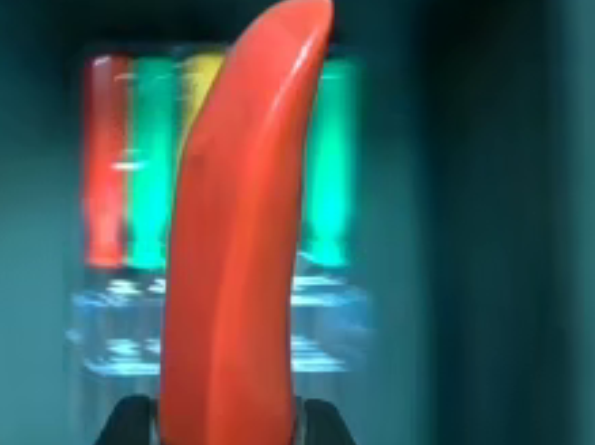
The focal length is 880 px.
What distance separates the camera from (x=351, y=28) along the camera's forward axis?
23.6 centimetres

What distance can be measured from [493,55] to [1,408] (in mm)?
149

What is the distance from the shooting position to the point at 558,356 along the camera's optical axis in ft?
0.585

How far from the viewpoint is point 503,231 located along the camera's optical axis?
0.659 ft

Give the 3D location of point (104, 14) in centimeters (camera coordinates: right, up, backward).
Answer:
(-5.0, 5.3, -21.9)

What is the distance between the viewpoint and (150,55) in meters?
0.221

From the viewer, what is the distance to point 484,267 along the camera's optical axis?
0.693 feet

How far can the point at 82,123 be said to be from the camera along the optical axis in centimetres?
22.4

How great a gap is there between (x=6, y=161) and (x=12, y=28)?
0.112ft

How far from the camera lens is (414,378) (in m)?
0.245

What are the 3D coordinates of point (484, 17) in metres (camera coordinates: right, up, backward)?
(0.043, 0.047, -0.202)

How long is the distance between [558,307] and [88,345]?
11.7 cm

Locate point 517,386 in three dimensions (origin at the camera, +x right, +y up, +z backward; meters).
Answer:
(0.046, -0.034, -0.196)

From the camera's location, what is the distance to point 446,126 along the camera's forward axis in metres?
0.228

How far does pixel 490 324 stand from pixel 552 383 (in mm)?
29

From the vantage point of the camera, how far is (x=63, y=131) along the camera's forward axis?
223 mm
